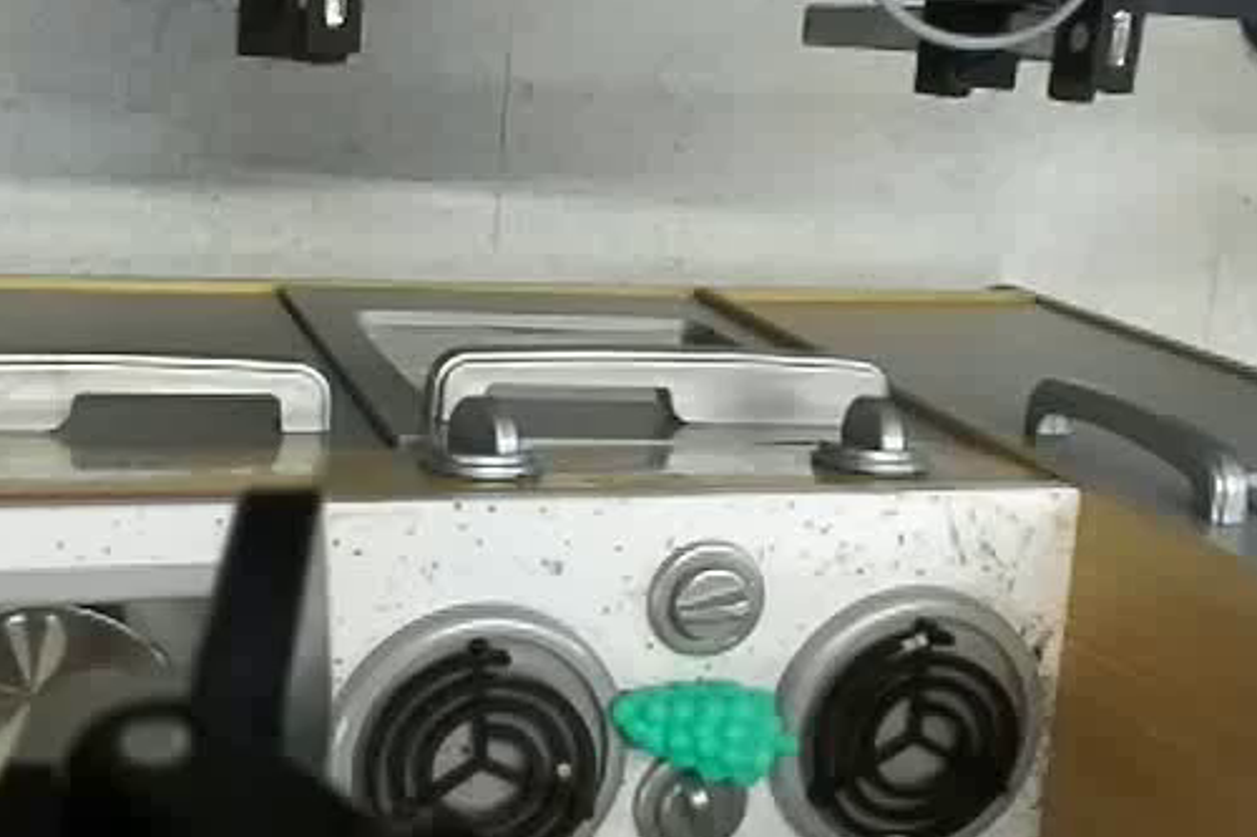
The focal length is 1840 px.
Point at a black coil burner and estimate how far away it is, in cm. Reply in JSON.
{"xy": [483, 745], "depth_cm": 79.1}
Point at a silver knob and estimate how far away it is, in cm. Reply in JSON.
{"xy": [707, 594], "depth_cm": 80.4}
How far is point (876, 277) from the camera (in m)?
1.471
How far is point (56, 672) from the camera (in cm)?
79.4
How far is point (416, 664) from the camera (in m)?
0.778
